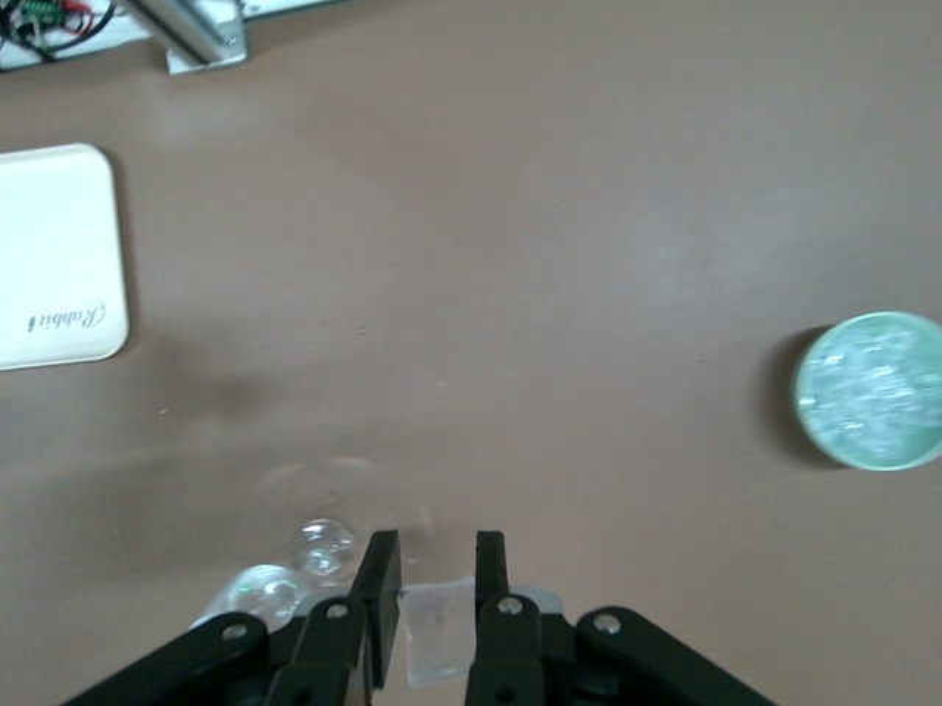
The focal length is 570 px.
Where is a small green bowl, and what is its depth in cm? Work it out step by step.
Pixel: (848, 374)
Edge pixels: (867, 314), (867, 469)
Apparent span = 469 - 314 = 155 px
Real span: about 13.4 cm
Distance = focal length * real span / apparent span = 570 * 13.4 / 155 = 49.3 cm
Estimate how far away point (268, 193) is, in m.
0.570
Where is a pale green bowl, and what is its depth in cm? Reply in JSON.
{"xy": [917, 444], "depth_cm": 48.2}
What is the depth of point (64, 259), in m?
0.588
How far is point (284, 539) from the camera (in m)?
0.579
